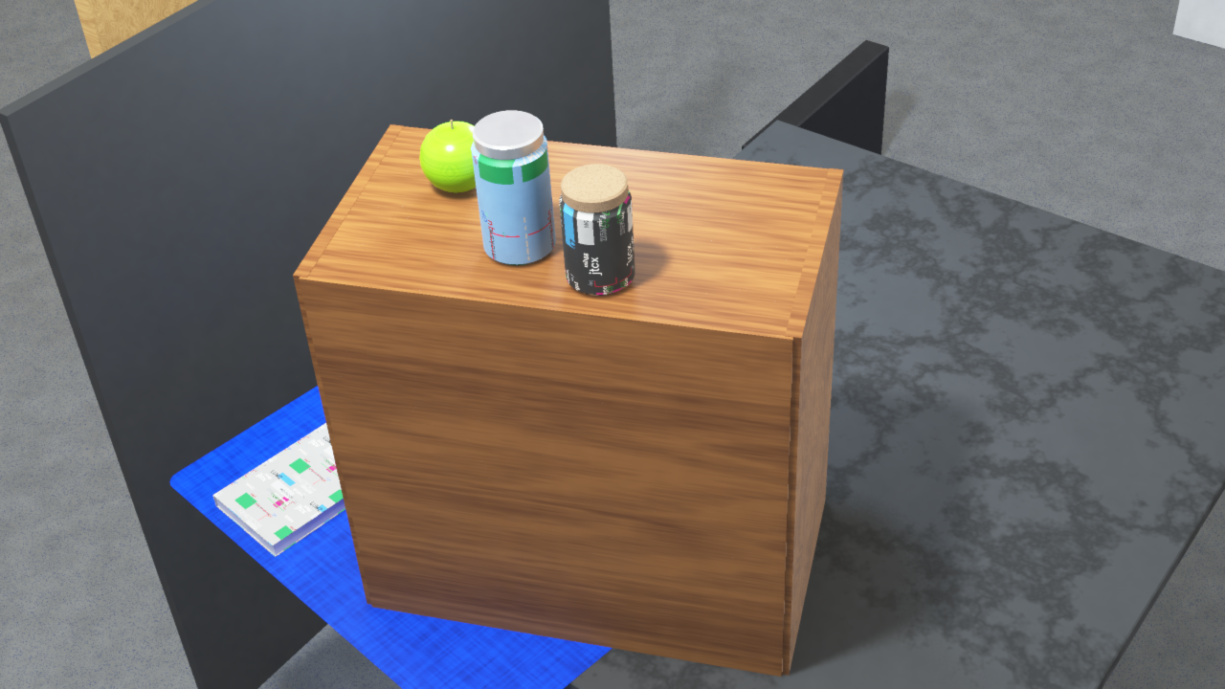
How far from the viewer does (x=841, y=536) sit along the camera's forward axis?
6.408 ft

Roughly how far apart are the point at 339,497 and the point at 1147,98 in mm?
2651

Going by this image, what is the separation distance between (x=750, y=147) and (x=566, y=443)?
110.2 cm

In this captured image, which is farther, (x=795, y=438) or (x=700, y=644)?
(x=700, y=644)

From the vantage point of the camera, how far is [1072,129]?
3828 millimetres

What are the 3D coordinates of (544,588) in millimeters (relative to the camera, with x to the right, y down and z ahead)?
(-77, 275, 1798)

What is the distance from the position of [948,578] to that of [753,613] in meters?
0.293

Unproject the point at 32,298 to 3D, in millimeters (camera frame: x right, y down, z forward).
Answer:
(-1284, -103, 3517)

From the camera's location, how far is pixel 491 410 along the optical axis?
1633 mm

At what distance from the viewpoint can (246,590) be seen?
8.349 ft

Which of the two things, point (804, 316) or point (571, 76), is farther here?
point (571, 76)

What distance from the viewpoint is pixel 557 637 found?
185.1 cm

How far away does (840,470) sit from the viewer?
2.040 meters

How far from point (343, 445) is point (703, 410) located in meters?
0.420

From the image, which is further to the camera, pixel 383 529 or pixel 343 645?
pixel 343 645

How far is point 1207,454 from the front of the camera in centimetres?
203.1

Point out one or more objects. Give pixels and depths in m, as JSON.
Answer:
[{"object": "jar", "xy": [513, 188], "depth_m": 1.512}]

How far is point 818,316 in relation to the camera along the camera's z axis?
1.611m
